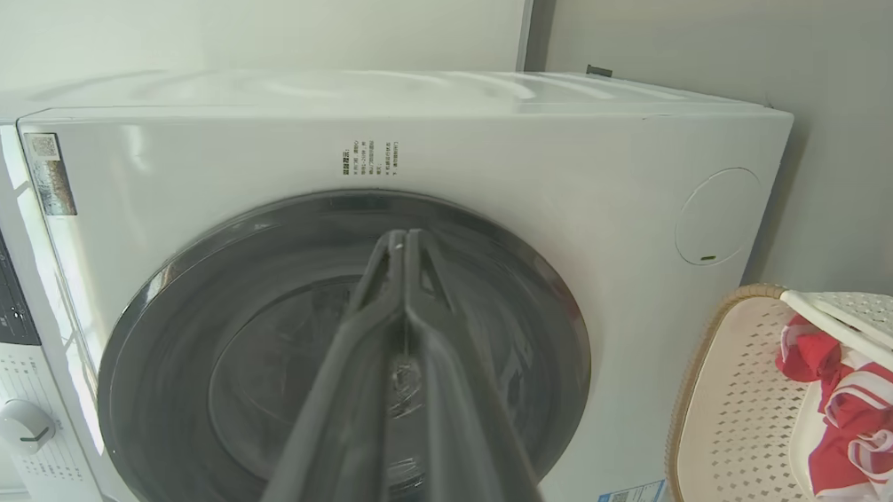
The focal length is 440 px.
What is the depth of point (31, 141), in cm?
35.6
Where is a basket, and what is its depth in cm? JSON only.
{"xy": [742, 430], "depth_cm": 48.2}
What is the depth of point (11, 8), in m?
0.838
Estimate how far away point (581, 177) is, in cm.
43.2
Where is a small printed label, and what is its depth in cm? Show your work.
Location: (372, 157)
Endpoints: (342, 157), (399, 157)
Span in the image = 399 − 342 = 57 px
True span ≈ 5.1 cm
Distance = focal length × true span ÷ span in the image = 440 × 5.1 ÷ 57 = 39.4 cm
